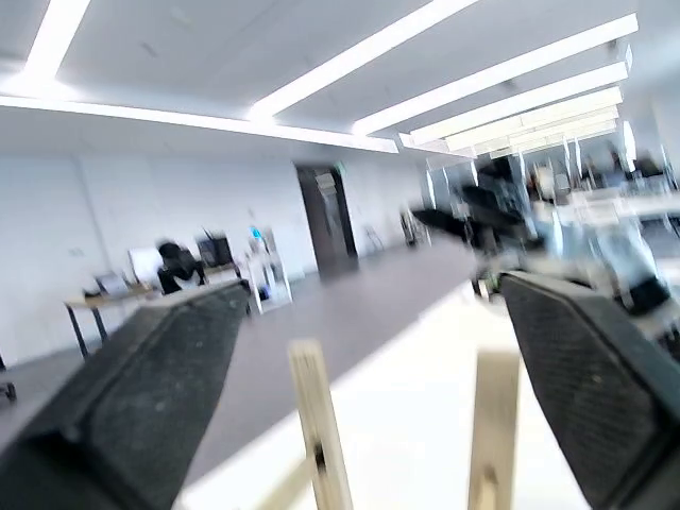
Prompt: From where this photo was taken, how far away is the spot at column 517, row 334?
Response: 3.5 inches.

Prompt: Looking at this photo, what's the depth of the spot at column 544, row 410?
Response: 3.0 inches.

Prompt: Which sits in front relative to the camera, the spot at column 525, row 199 or the spot at column 167, row 350?
Response: The spot at column 167, row 350.

